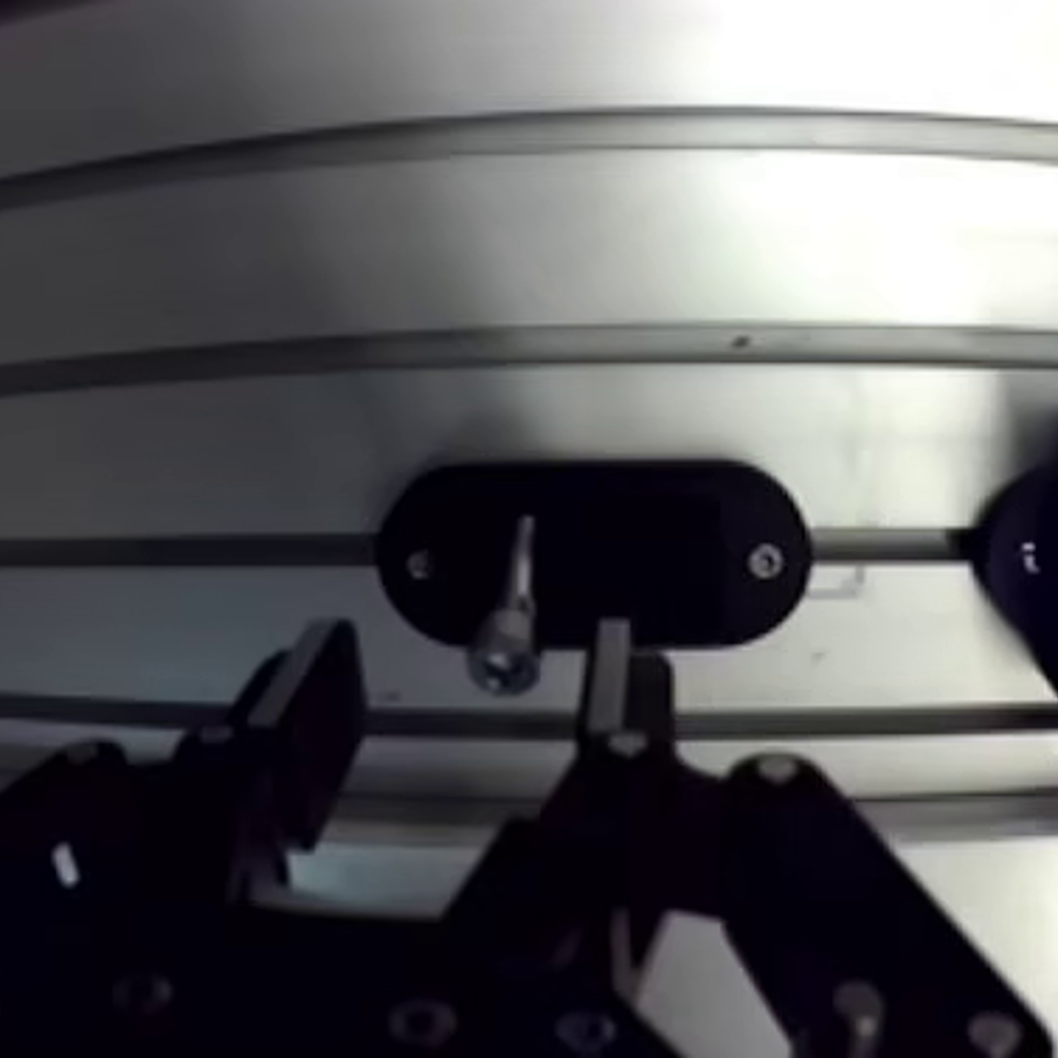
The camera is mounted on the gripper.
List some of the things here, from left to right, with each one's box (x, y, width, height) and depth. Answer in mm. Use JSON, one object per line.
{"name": "metal bolt", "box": [113, 971, 61, 48], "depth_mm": 82}
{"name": "black oval plate", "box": [374, 461, 439, 189], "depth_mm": 247}
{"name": "metal bolt", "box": [467, 515, 73, 180], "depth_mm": 216}

